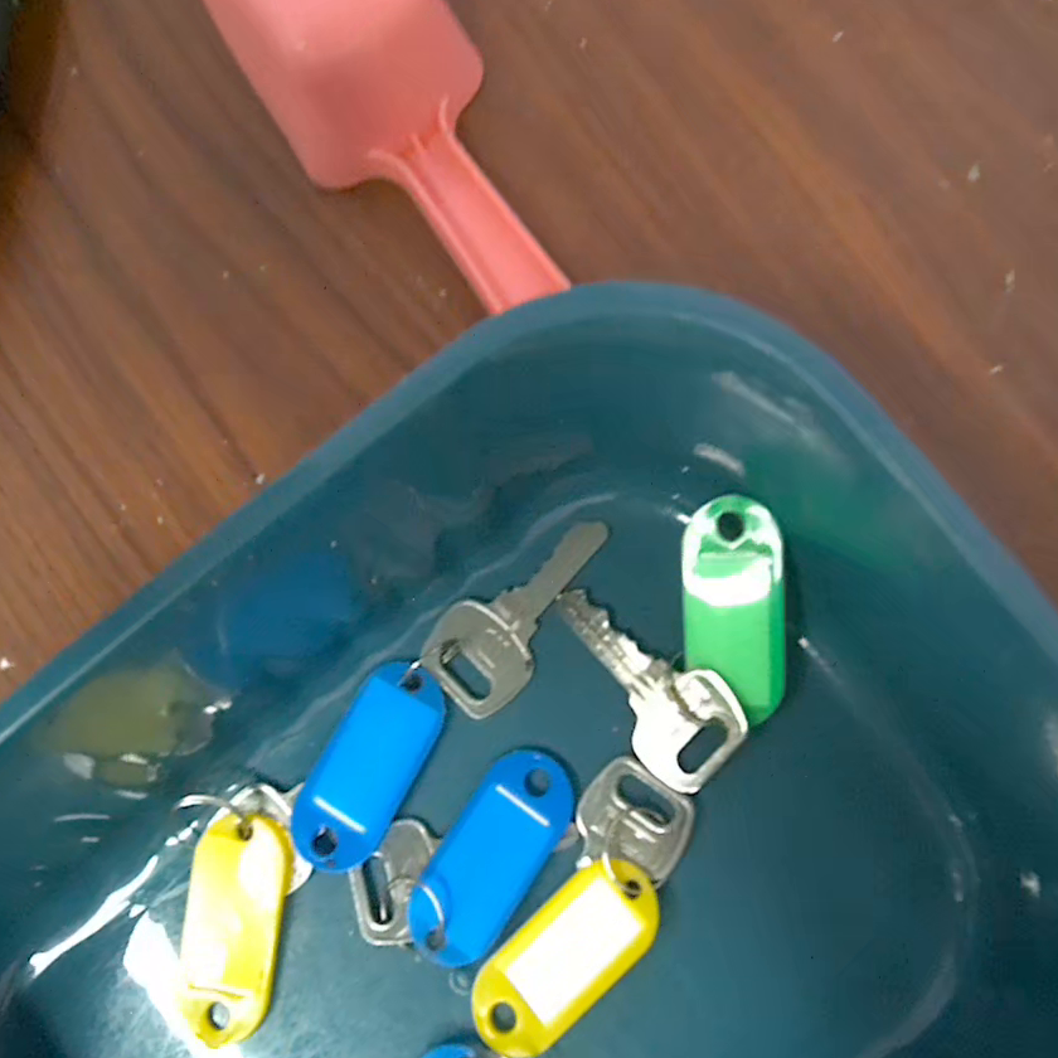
The true width of the green tag at (732,554) is 22 mm.
A grasp on the blue-tagged key at (498,848) requires a jaw opening of about 23 mm.
The picture puts the green tag at (732,554) at a depth of 190 mm.
Seen from the camera, the blue-tagged key at (498,848) lies at a depth of 198 mm.
